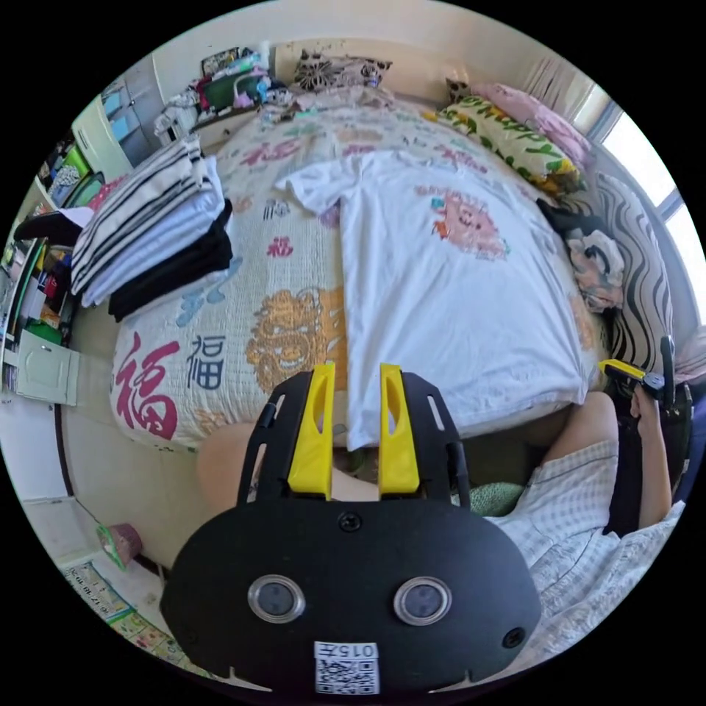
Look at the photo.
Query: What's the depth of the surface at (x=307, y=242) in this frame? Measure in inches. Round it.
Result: Estimated at 13 in.
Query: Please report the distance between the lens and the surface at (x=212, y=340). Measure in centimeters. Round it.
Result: That's 29 cm.
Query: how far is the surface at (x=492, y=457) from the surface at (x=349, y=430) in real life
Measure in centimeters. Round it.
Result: Around 85 cm, point to point.
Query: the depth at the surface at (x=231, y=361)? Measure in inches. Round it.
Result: I'd say 11 in.
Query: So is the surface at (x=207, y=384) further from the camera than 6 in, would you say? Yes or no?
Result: Yes
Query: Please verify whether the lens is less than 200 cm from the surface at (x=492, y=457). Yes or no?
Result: Yes
